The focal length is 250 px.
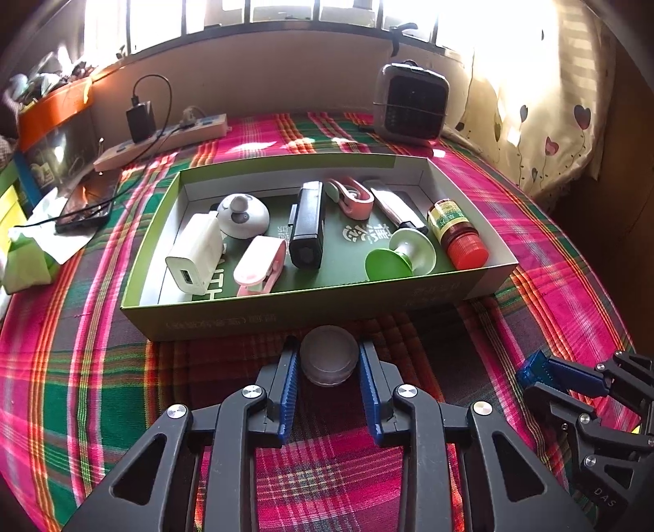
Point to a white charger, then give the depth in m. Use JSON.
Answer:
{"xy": [194, 256], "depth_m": 0.121}

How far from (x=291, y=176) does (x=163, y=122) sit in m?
0.442

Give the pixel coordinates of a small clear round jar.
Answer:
[329,356]

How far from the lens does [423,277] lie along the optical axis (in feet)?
0.391

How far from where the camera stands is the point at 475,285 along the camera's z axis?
0.464 ft

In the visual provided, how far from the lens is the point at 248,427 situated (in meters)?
0.066

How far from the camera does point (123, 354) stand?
0.112 meters

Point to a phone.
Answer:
(97,190)

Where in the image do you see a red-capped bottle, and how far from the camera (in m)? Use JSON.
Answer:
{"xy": [458, 233], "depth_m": 0.161}

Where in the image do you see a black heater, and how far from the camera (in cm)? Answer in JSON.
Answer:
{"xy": [411, 104], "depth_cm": 29.7}

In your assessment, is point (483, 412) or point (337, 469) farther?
point (337, 469)

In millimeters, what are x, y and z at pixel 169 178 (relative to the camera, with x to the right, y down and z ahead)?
(-182, -116, 235)

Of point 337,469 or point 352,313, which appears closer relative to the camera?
point 337,469

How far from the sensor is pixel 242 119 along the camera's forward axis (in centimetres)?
40.6

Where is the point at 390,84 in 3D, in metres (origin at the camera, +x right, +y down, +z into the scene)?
(0.092, -0.281, 0.277)

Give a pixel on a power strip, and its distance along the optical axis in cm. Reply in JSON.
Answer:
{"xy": [164, 141], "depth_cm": 27.4}

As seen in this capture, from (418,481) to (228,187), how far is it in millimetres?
237

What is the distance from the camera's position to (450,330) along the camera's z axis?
5.56 inches

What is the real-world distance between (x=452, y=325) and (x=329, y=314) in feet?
0.265

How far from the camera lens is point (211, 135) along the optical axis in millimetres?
324

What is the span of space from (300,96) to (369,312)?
50.2 centimetres

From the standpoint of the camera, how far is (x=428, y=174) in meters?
0.225
